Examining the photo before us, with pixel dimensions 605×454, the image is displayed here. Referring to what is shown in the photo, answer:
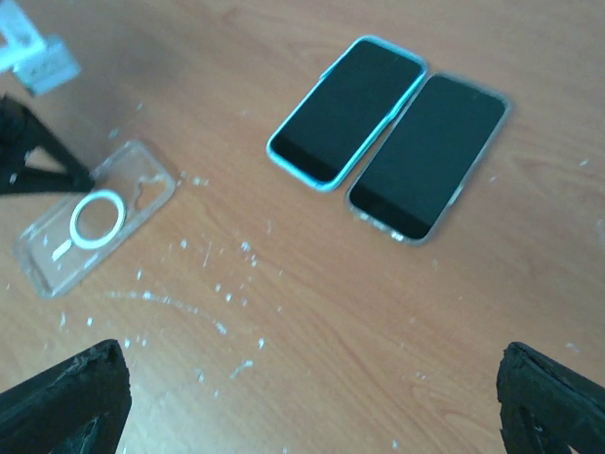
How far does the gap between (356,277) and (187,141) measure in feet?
0.688

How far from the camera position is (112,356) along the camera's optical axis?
3.53 inches

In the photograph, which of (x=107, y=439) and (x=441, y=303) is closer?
(x=107, y=439)

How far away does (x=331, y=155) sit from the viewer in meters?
0.325

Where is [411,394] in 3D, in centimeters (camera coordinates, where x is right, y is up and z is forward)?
(7.6, -11.8, 26.6)

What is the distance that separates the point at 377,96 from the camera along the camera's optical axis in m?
0.338

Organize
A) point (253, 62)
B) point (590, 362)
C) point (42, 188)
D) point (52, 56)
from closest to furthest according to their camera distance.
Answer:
1. point (590, 362)
2. point (52, 56)
3. point (42, 188)
4. point (253, 62)

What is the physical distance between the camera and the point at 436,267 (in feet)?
0.958

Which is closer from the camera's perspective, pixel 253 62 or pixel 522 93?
pixel 522 93

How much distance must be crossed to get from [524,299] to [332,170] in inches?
6.90

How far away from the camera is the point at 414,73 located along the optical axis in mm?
339

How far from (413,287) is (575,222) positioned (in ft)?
0.437

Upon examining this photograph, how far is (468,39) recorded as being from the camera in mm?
356

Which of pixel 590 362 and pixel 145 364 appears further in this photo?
pixel 145 364

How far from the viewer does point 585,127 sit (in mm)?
309

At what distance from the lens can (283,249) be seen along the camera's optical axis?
1.041ft

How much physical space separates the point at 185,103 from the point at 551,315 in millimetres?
371

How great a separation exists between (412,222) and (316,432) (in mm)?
169

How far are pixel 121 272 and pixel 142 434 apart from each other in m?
0.132

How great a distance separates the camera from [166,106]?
0.390 meters

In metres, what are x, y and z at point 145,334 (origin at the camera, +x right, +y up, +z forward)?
(-0.128, -0.088, 0.313)

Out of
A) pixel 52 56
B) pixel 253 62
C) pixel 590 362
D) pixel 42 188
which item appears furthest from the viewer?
pixel 253 62

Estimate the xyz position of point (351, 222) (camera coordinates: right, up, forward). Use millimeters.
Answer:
(41, 4, 316)
